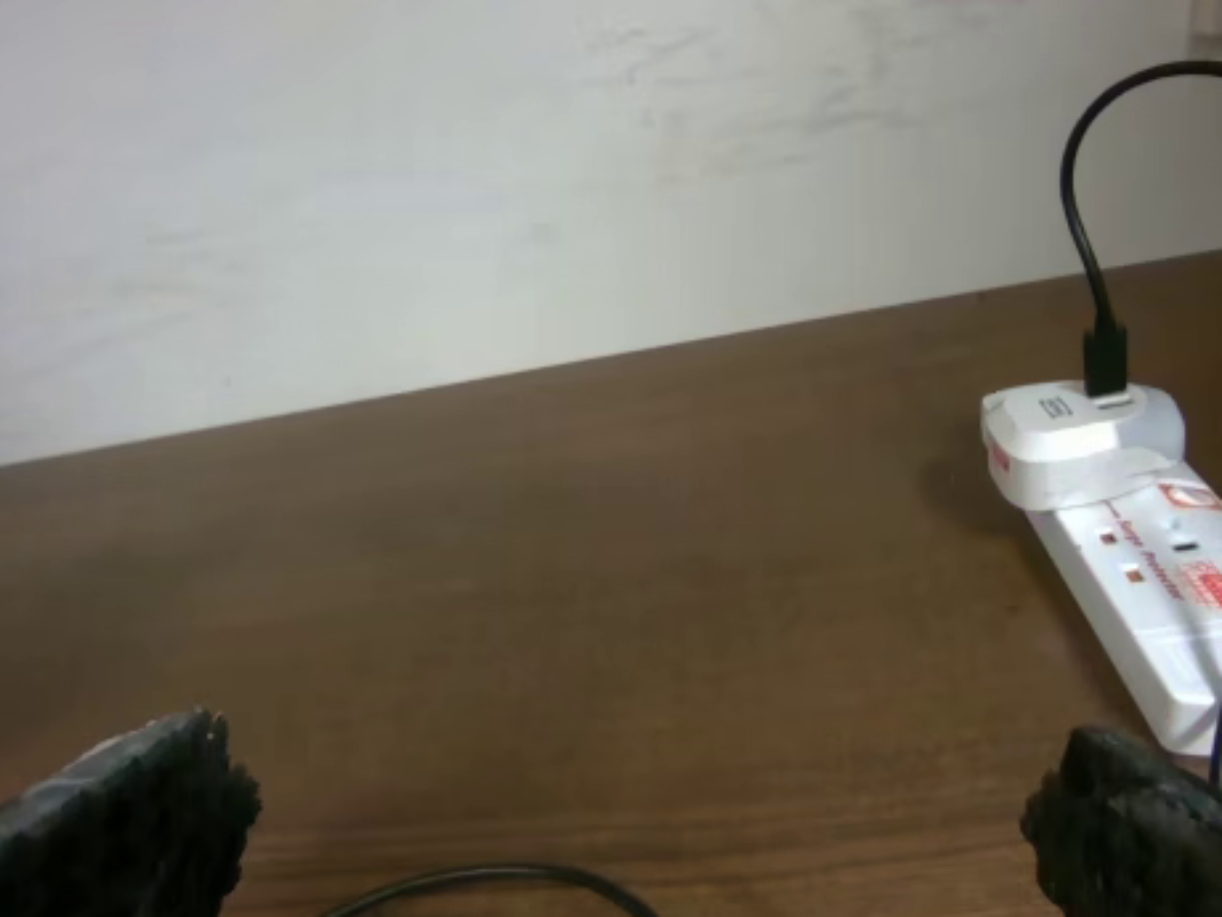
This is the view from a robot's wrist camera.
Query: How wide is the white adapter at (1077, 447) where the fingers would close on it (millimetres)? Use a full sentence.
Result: The white adapter at (1077, 447) is approximately 47 millimetres in width.
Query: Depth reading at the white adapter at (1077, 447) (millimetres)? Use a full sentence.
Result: The camera sees the white adapter at (1077, 447) at a depth of 331 millimetres.
